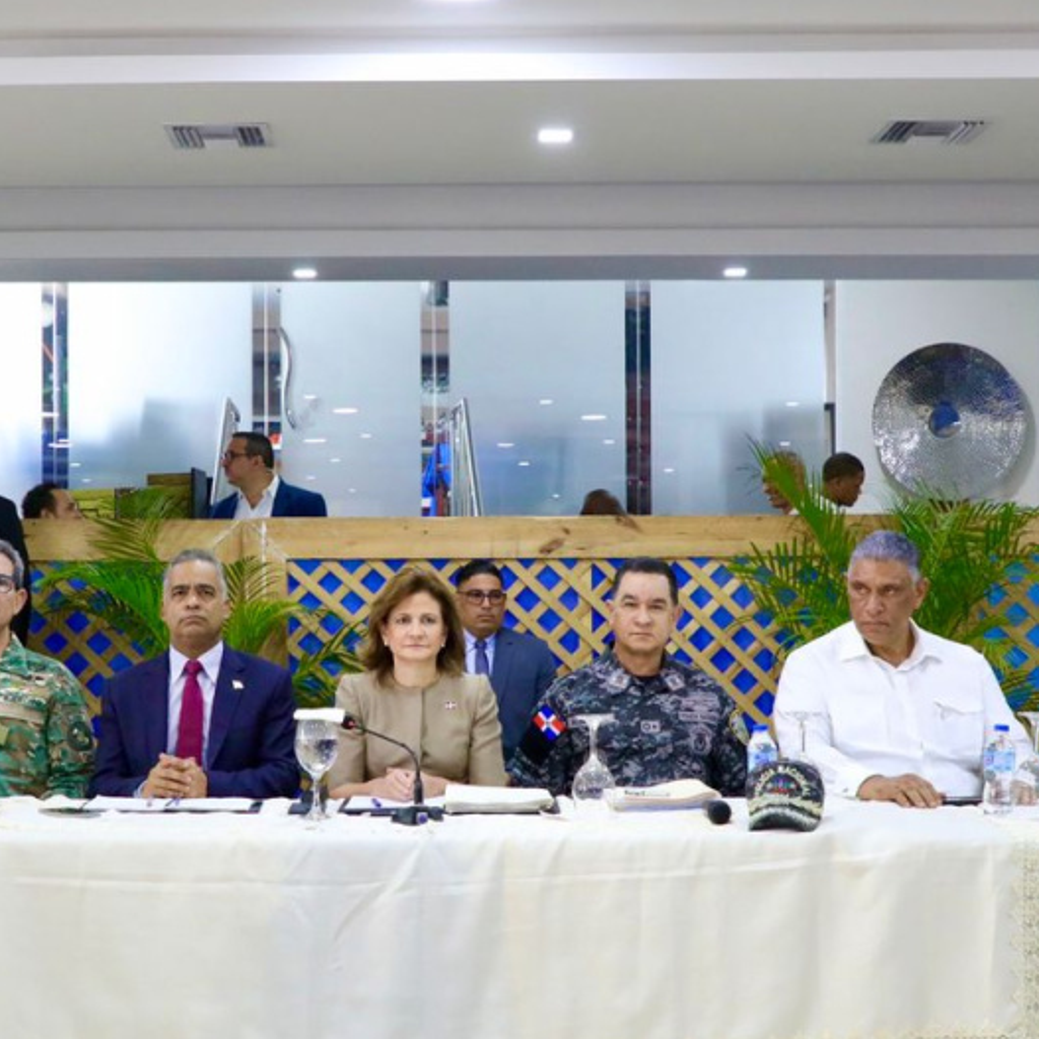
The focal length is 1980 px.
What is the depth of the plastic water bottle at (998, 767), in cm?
339.8
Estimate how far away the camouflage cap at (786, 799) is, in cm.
312.9
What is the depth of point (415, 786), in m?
3.206
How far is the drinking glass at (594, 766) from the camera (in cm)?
357.2
